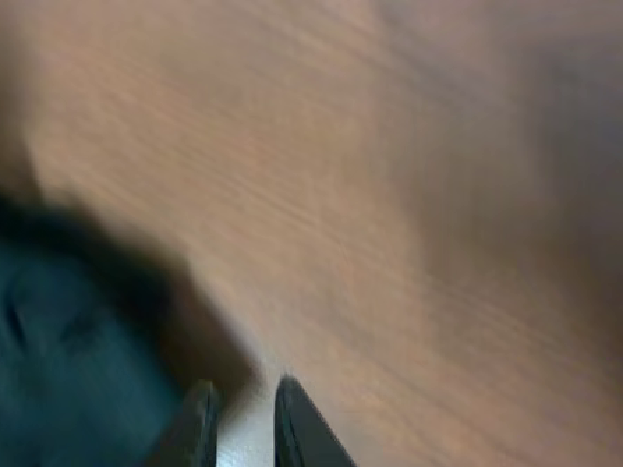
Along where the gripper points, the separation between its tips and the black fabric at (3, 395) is 0.147 m.
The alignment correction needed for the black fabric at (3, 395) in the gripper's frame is 0.154 m left and 0.130 m down.
